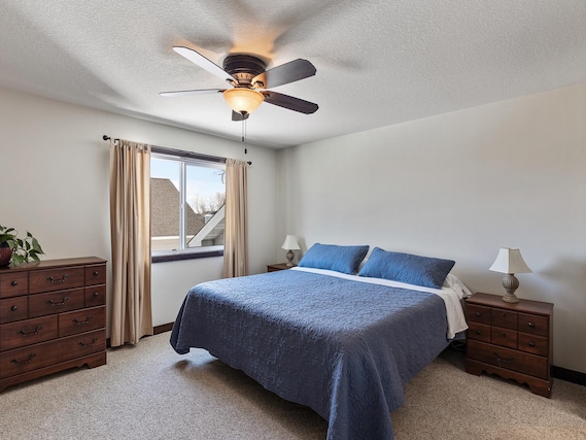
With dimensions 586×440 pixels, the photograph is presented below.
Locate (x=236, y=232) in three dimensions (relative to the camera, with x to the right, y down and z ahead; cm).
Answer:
(-81, 18, 439)

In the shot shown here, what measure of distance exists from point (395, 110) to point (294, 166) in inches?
79.2

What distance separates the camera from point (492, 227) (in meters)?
3.05

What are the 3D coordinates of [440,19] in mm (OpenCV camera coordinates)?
(846, -1155, 1774)

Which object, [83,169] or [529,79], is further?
[83,169]

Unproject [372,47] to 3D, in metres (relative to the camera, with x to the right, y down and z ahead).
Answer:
(0.53, -1.15, 2.06)

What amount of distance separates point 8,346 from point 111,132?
2205 mm

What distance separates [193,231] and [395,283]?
106 inches

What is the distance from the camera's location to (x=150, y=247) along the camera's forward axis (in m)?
3.56

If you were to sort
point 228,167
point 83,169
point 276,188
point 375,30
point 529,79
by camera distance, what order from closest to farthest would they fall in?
point 375,30 → point 529,79 → point 83,169 → point 228,167 → point 276,188

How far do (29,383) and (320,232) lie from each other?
3522mm

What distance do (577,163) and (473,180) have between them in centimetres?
79

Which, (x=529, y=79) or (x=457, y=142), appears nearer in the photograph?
(x=529, y=79)

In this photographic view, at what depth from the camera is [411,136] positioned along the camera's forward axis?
3633mm

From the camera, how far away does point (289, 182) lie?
502cm

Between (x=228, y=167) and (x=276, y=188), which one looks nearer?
(x=228, y=167)

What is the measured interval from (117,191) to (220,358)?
2.07 meters

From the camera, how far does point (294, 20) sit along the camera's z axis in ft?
5.83

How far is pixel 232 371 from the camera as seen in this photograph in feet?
9.19

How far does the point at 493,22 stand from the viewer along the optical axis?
1806 mm

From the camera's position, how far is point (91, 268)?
2848 millimetres

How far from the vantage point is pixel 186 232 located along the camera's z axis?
413 cm

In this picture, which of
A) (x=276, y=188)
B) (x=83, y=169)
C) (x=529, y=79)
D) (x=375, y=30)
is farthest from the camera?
(x=276, y=188)
